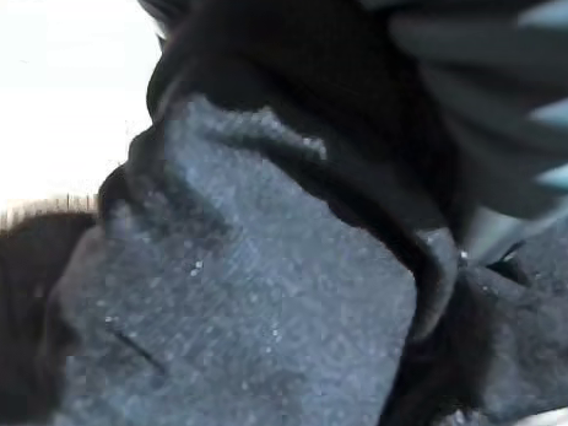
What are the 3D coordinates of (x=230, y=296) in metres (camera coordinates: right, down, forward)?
(-0.008, 0.013, 0.060)

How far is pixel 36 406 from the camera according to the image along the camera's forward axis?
2.80 inches

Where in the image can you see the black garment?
[245,330]

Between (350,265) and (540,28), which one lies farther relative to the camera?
(350,265)

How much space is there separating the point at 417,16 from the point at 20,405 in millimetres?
90

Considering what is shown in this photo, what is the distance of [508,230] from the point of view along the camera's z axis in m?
0.07

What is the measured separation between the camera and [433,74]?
0.200 ft

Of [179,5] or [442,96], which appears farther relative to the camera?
[179,5]

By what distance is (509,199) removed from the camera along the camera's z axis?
0.212 ft

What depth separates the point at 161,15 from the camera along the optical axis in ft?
0.30

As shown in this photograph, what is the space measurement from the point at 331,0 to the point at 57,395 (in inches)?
3.51

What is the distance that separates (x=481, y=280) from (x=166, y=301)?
61 mm

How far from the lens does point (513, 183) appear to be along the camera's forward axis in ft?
0.21

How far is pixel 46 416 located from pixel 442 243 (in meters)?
0.08

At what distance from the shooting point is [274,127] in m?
0.06

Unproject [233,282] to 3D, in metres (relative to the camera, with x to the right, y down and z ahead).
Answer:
(-0.008, 0.011, 0.060)

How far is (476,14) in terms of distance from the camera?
0.164ft

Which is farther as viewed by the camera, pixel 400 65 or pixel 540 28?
pixel 400 65
